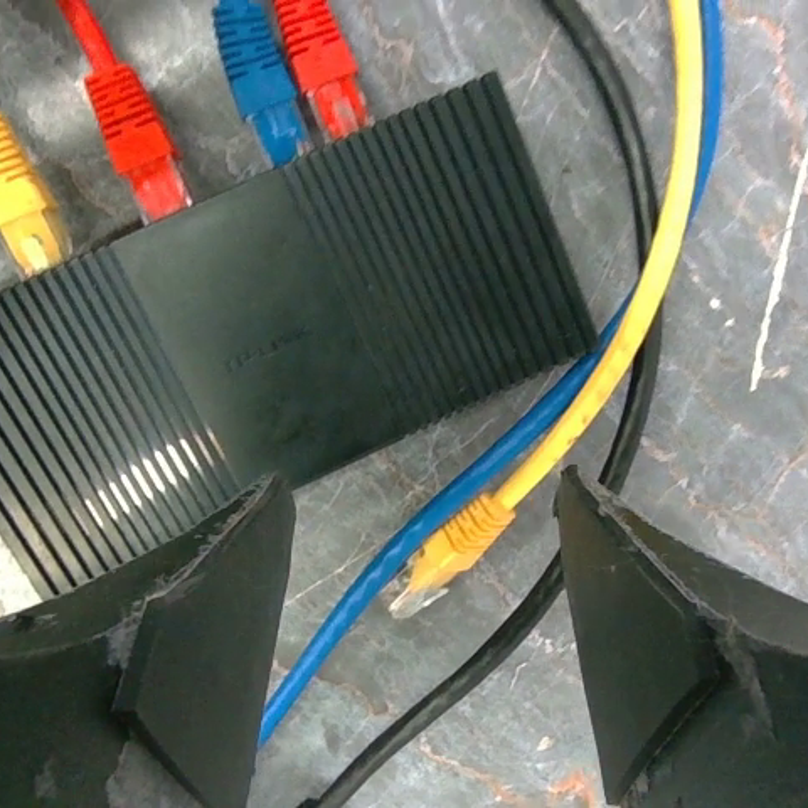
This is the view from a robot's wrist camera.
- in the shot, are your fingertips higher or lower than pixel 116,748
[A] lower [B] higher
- B
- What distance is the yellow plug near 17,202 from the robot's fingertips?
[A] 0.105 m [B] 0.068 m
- A
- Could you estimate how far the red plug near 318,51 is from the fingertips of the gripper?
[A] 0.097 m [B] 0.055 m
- A
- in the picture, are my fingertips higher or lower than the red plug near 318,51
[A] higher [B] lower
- B
